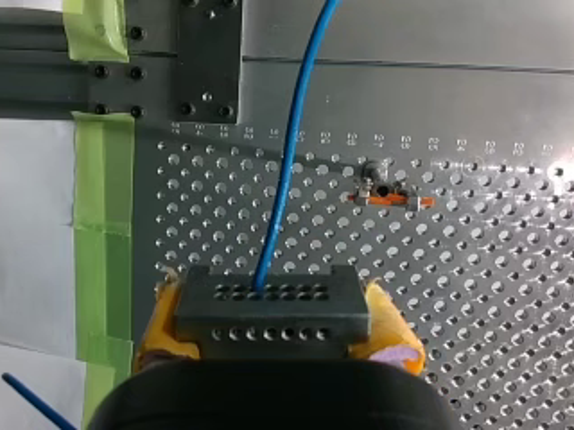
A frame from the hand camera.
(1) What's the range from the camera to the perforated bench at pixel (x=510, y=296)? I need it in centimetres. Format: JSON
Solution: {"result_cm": 42.3}
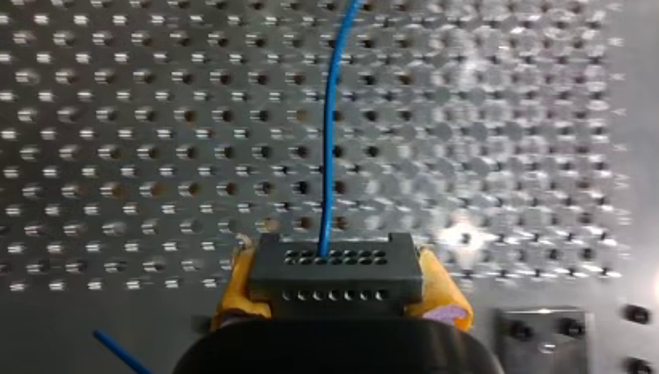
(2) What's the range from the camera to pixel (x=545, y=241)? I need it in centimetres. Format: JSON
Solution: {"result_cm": 27.4}
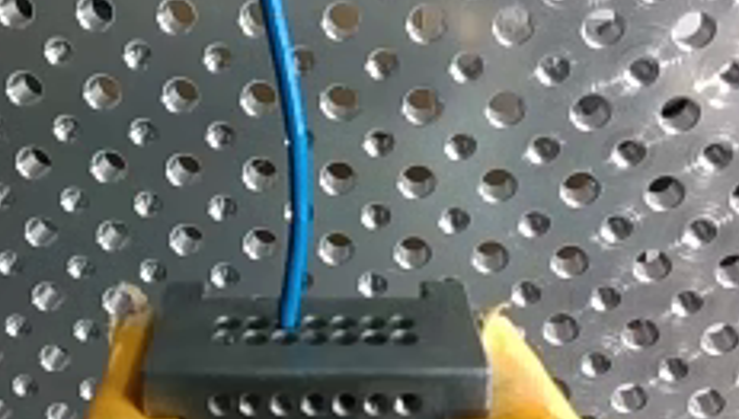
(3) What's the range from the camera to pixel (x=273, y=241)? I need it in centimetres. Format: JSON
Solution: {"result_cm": 25.8}
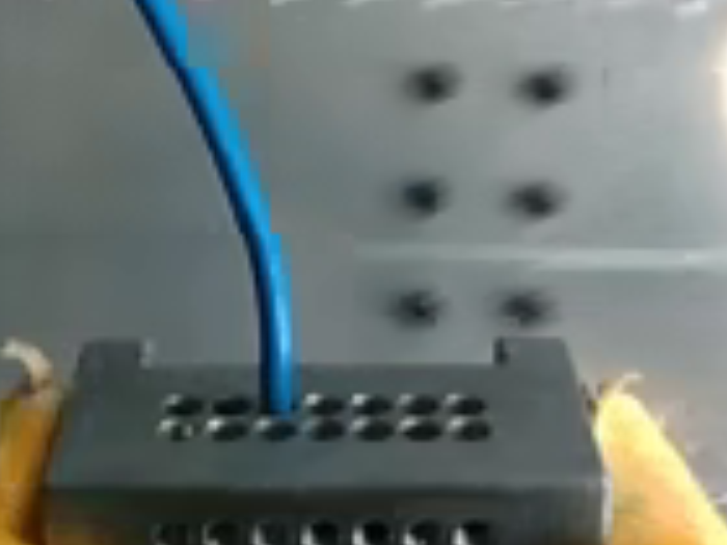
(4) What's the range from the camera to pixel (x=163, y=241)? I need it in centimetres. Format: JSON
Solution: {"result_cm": 41.9}
